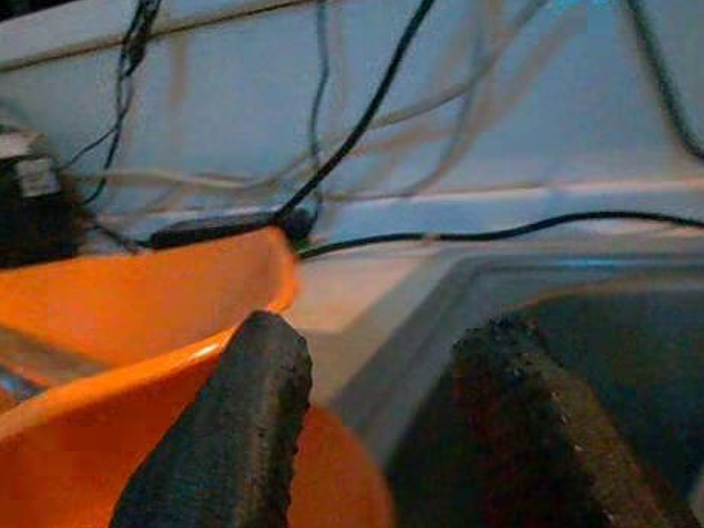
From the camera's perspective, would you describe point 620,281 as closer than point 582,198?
Yes

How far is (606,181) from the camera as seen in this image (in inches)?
18.08

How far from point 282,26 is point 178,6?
96 millimetres

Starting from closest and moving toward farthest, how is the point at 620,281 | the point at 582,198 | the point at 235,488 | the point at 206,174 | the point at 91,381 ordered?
1. the point at 235,488
2. the point at 91,381
3. the point at 620,281
4. the point at 582,198
5. the point at 206,174

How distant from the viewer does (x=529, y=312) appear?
1.232ft

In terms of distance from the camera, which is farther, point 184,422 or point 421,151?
point 421,151

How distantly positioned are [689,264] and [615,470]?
372 mm

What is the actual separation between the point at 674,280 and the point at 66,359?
347mm

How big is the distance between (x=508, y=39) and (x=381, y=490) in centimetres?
38.6

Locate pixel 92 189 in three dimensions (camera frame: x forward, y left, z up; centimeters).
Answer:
(63.1, 27.0, 7.7)

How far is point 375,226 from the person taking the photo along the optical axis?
521 mm

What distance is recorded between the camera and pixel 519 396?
7.9cm

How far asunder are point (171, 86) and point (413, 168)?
0.24 meters

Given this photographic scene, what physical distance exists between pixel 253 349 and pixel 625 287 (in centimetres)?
35.0

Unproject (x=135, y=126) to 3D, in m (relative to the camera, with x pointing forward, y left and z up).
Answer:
(0.594, 0.211, 0.133)

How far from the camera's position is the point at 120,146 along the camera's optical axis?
0.61 m

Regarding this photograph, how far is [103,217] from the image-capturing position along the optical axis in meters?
0.63

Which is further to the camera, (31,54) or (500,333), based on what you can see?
(31,54)

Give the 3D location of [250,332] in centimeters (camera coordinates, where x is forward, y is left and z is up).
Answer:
(9.5, 1.6, -1.1)

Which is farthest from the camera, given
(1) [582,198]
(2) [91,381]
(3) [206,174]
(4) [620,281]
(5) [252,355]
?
(3) [206,174]

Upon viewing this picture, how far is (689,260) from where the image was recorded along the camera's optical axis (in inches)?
15.40

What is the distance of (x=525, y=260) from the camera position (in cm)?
42.8

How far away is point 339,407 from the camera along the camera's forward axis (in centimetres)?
25.7
